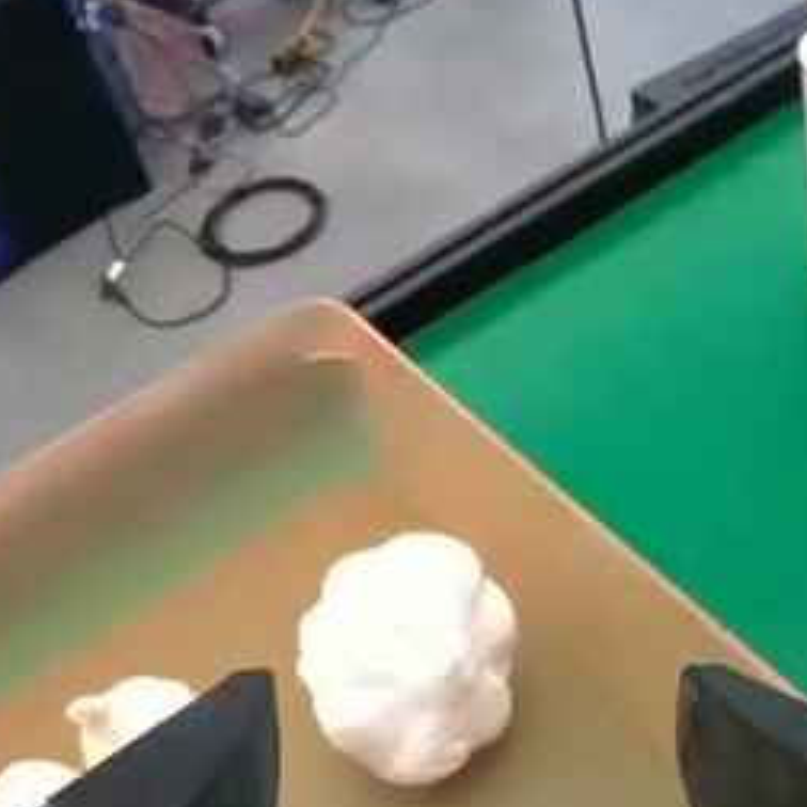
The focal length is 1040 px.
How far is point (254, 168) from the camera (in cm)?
233.5
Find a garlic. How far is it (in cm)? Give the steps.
Location: (408, 629)
Edge pixels: (406, 533), (406, 782)
Size in the image = 782 - 533 = 249 px
Real size ≈ 6.2 cm
Distance = focal length × real size / size in the image = 1040 × 6.2 / 249 = 25.9 cm
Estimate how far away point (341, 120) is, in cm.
237.4
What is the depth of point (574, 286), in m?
0.405
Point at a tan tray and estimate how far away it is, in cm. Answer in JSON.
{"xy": [129, 562], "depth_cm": 33.7}
